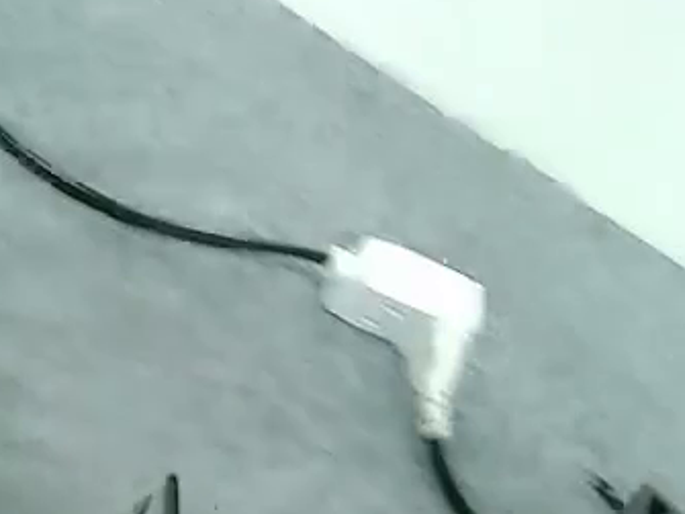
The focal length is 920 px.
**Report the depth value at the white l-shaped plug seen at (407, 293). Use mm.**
310

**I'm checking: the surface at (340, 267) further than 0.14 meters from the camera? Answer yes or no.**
Yes

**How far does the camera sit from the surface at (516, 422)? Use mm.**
359

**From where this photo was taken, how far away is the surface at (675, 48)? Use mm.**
500

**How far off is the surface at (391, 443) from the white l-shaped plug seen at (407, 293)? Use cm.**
5

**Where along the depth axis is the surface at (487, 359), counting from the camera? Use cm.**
37

